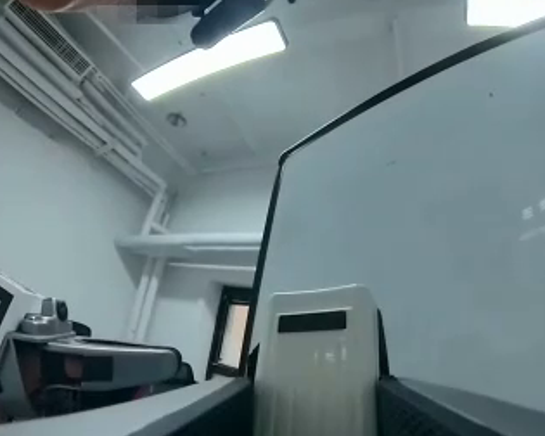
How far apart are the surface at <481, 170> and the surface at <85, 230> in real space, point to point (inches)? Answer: 119.8 in.
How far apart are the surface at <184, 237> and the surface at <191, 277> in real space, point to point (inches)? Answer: 23.3 in.
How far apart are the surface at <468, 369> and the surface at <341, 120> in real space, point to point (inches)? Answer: 16.6 in.
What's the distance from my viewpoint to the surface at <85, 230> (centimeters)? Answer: 242.2 cm.
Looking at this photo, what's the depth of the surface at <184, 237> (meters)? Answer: 2.298 m.
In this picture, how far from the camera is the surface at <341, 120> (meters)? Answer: 0.450 m.
